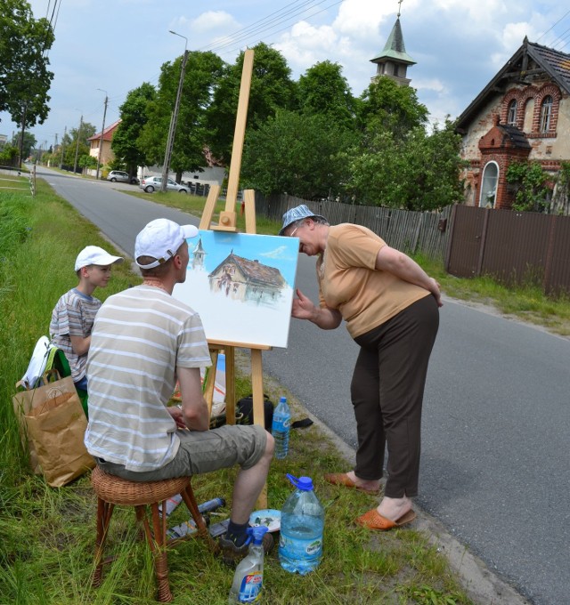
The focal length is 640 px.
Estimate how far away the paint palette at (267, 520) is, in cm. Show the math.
Edges: (249, 520), (280, 520)
Actual size: about 16.6 cm
Apparent size = 280 - 249 = 31 px
Depth = focal length * actual size / apparent size = 640 * 16.6 / 31 = 342.7 cm
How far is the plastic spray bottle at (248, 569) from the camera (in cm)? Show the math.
Edges: (260, 525), (242, 604)
Actual size: about 35.3 cm
Apparent size = sqrt((260 - 242)^2 + (604 - 525)^2) = 81 px
Depth = focal length * actual size / apparent size = 640 * 35.3 / 81 = 278.9 cm
